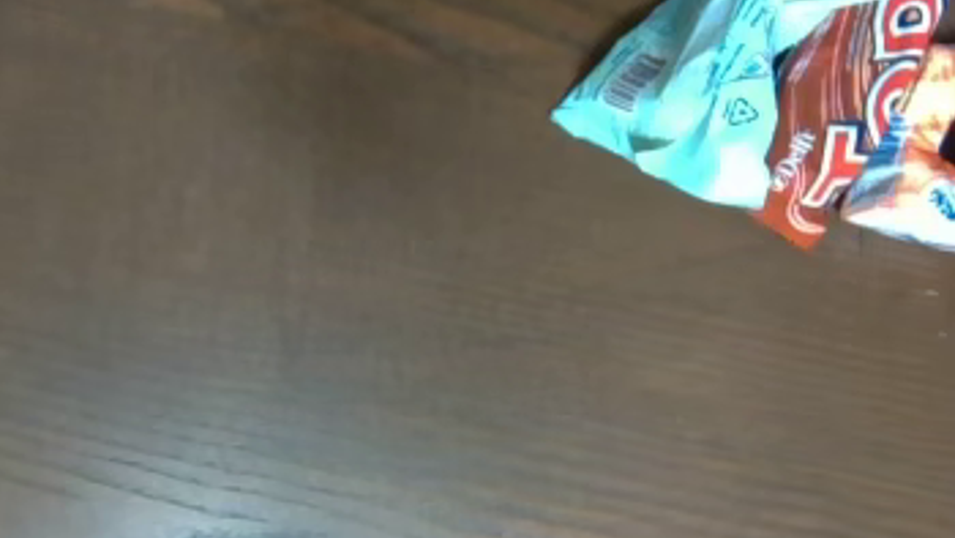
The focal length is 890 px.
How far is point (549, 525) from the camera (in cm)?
34.5
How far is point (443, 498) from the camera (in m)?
0.340
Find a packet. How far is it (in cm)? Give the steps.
Location: (855, 64)
Edge pixels: (820, 30), (914, 80)
Size in pixels = sqrt((914 - 820)^2 + (80 - 30)^2) = 106 px
True size: about 3.6 cm
Depth = focal length * true size / size in pixels = 890 * 3.6 / 106 = 30.2 cm
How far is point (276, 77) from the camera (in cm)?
32.0
